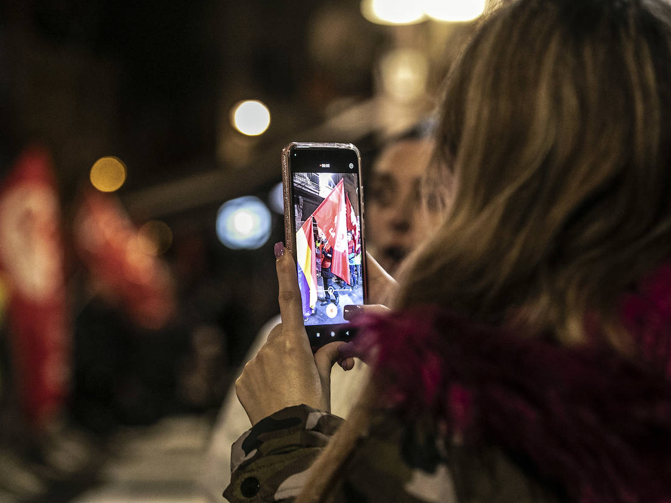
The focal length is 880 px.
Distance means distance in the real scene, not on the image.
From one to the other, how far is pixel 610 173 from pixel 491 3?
41 cm

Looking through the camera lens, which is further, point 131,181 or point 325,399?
point 131,181

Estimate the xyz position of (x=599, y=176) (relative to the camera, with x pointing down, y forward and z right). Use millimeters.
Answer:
(-86, 1001, 300)

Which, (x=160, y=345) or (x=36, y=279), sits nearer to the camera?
(x=36, y=279)

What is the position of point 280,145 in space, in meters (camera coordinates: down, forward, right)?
(-1.95, 16.21, -1.01)

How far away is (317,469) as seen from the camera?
3.29 ft

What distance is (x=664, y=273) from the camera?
0.98m

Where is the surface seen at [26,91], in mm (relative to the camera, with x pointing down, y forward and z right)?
(-2920, 15951, -5619)

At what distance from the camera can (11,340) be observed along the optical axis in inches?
356

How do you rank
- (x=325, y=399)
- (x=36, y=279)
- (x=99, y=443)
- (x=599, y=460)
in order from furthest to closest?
(x=99, y=443) → (x=36, y=279) → (x=325, y=399) → (x=599, y=460)

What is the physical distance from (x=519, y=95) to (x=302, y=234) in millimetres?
435

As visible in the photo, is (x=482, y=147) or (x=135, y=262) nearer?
(x=482, y=147)

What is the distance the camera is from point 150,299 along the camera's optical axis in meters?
15.9

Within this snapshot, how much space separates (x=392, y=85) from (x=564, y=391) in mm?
7526

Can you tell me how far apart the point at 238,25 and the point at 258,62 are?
1.29m

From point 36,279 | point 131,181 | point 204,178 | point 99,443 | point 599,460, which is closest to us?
point 599,460

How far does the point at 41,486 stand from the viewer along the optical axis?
10.4m

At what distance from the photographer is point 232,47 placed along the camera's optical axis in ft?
71.0

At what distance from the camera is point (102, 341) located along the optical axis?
48.7ft

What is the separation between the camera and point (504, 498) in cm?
91

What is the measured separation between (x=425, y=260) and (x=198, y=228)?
83.4 feet

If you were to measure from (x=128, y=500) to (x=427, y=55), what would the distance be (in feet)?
18.8

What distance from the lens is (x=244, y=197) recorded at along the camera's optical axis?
23.4 m
